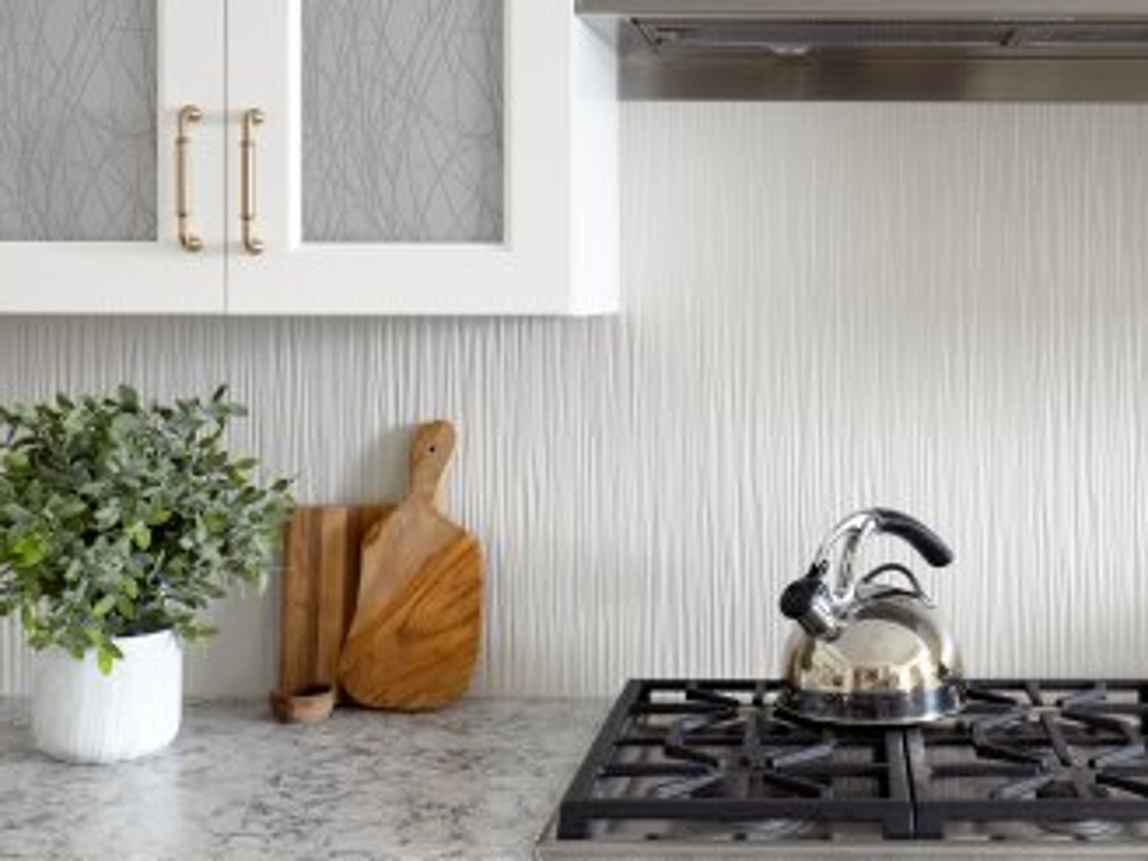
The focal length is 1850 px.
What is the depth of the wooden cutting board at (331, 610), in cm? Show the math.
Endpoints: (343, 505), (284, 720)
Real span ≈ 27.8 cm
Span in pixels = √((343 - 284)² + (720 - 505)²) = 223 px
Depth = focal length × real span / span in pixels = 1850 × 27.8 / 223 = 230.6 cm
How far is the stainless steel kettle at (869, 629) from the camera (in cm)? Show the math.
Endpoints: (873, 507), (873, 724)
Real span ≈ 23.7 cm
Span in pixels = 724 - 507 = 217 px
Depth = focal length × real span / span in pixels = 1850 × 23.7 / 217 = 202.1 cm
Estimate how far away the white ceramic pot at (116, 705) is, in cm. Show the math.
Endpoints: (31, 698), (183, 698)
Real span ≈ 16.4 cm
Span in pixels = 183 - 31 = 152 px
Depth = focal length × real span / span in pixels = 1850 × 16.4 / 152 = 199.6 cm
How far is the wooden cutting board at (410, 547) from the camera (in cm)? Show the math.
Endpoints: (447, 419), (390, 711)
Real span ≈ 36.8 cm
Span in pixels = √((447 - 390)² + (711 - 419)²) = 298 px
Depth = focal length × real span / span in pixels = 1850 × 36.8 / 298 = 228.5 cm
